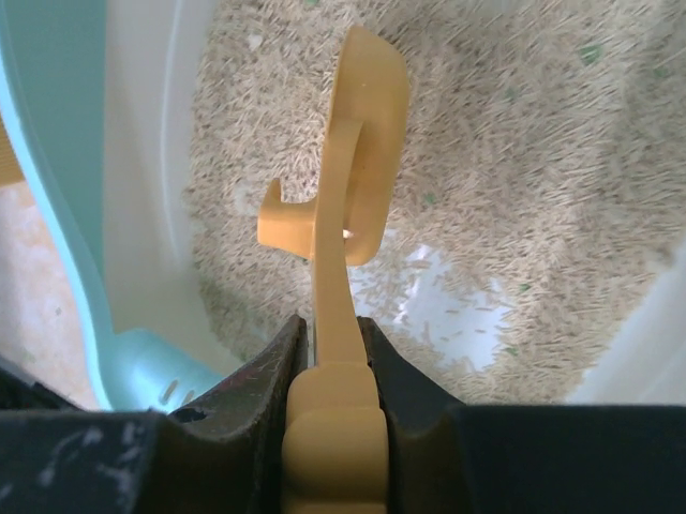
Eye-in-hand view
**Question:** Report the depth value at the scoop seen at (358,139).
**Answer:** 6.7 inches.

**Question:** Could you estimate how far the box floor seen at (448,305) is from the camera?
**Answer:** 11.6 inches.

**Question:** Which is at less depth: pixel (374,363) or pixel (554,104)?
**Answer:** Pixel (374,363).

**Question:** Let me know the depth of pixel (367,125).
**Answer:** 6.7 inches.

